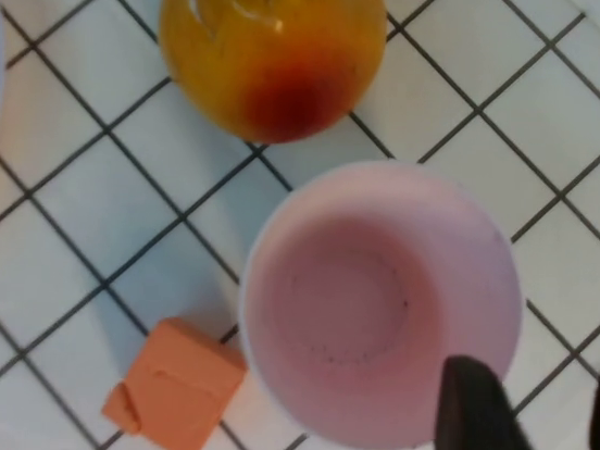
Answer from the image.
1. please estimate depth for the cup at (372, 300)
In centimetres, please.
around 30.3 cm
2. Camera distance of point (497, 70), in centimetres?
around 32.2 cm
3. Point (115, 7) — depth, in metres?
around 0.314 m
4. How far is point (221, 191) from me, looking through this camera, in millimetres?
around 307 mm
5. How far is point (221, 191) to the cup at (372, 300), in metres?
around 0.086 m
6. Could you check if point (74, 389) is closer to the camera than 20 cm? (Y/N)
N
